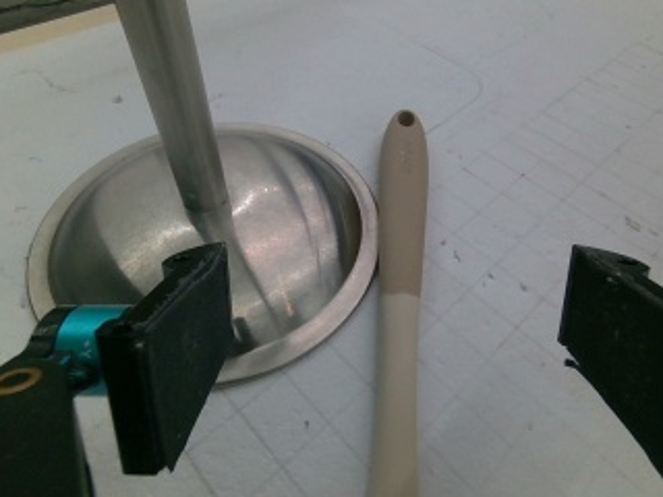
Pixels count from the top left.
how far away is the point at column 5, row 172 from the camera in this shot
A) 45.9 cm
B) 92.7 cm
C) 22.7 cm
C
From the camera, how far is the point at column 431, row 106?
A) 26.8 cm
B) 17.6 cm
A
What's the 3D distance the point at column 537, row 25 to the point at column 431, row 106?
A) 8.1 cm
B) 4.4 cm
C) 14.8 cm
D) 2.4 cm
C
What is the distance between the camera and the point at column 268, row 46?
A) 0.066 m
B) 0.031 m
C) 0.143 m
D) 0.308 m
D
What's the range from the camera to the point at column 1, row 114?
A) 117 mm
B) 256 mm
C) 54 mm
B
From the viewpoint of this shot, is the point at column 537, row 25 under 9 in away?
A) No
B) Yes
A
